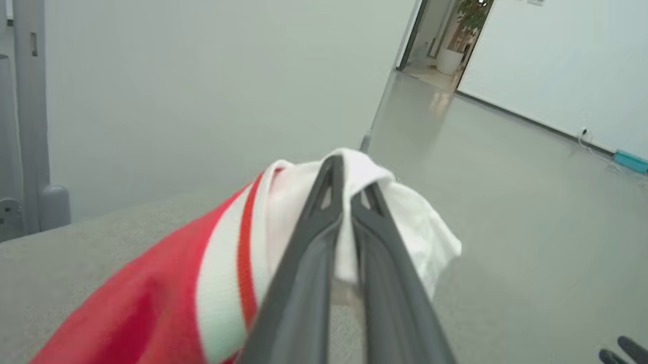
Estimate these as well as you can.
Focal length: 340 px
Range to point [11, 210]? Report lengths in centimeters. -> 55.4
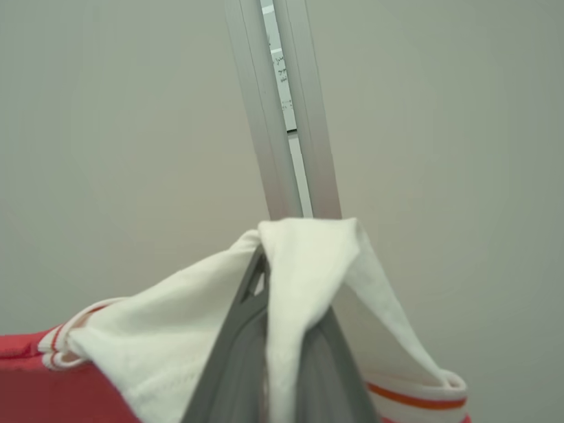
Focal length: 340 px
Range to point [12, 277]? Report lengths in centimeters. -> 49.2
